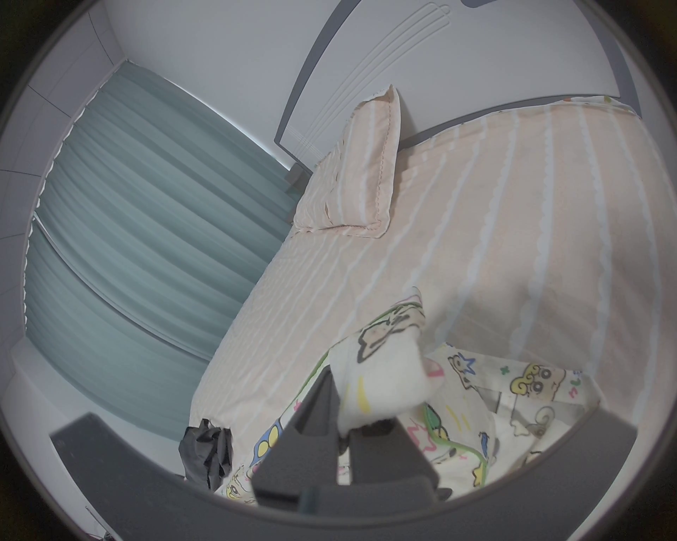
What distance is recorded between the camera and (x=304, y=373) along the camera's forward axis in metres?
0.313

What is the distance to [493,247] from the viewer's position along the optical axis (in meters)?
0.183

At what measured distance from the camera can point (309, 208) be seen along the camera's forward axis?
0.711 meters

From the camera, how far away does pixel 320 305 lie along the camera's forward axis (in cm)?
40.4

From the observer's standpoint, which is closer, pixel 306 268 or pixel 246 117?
pixel 306 268

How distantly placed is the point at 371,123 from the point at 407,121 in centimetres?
13.6

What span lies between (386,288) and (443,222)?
0.475 feet

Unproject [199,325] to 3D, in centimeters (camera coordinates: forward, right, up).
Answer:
(125.1, -115.1, -45.5)

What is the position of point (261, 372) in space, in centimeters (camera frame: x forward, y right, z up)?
(43.9, -21.0, -27.7)

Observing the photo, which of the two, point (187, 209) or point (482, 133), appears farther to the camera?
point (187, 209)

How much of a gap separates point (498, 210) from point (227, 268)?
60.79 inches

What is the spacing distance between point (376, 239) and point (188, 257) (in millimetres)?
1428

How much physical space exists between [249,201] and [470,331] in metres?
1.534

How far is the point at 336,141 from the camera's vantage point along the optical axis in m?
0.733

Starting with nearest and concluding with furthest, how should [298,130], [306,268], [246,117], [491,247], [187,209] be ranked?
[491,247]
[306,268]
[298,130]
[246,117]
[187,209]

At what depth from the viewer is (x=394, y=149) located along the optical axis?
1.332 feet

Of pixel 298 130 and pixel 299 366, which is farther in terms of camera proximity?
pixel 298 130

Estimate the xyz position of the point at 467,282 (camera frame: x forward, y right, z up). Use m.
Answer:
(0.192, 0.156, -0.014)

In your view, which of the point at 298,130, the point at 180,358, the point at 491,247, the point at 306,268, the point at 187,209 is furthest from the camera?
the point at 180,358

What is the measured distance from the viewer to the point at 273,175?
1.364m

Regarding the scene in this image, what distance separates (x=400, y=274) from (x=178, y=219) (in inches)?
60.49

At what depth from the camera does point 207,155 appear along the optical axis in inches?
41.29

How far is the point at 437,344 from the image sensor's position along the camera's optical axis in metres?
0.181
